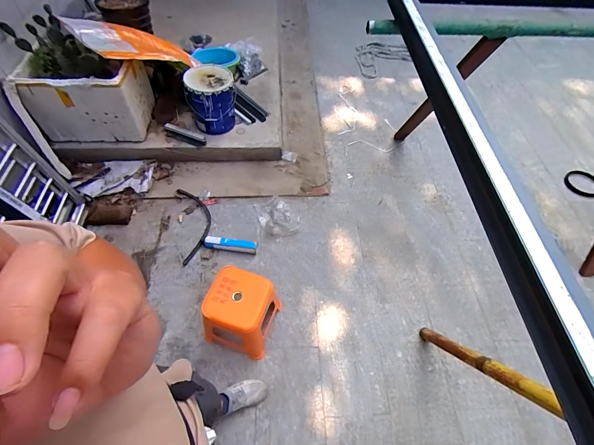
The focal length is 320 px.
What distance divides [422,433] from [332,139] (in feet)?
6.009

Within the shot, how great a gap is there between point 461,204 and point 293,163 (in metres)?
1.147

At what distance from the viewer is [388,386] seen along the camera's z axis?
146.0 centimetres

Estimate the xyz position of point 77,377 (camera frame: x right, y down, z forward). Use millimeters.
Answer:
(-99, 70, 143)

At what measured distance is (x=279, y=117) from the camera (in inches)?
91.23

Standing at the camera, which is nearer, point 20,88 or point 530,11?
point 530,11

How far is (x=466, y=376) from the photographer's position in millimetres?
1505

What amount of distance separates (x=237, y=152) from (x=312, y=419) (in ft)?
5.253

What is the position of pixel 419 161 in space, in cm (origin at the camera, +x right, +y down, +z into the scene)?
(88.5, -44.6, 230.4)

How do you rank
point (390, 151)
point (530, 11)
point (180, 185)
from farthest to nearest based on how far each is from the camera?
point (390, 151) > point (180, 185) > point (530, 11)

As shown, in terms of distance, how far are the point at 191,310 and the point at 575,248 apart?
85.92 inches

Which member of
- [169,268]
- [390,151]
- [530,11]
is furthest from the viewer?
[390,151]

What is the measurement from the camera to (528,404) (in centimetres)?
143.4

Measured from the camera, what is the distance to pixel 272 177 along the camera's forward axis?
6.993 ft

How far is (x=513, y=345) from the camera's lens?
1586 mm

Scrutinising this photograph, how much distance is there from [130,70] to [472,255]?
2321mm

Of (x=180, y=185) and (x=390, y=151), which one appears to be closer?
(x=180, y=185)

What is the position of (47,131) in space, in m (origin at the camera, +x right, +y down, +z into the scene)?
(-1.592, -0.583, 2.034)

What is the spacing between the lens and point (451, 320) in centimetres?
164.4

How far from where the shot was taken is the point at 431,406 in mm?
1421

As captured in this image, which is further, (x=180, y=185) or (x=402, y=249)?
(x=180, y=185)

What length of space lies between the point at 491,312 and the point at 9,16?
314.4cm

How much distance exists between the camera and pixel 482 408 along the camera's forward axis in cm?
143.1
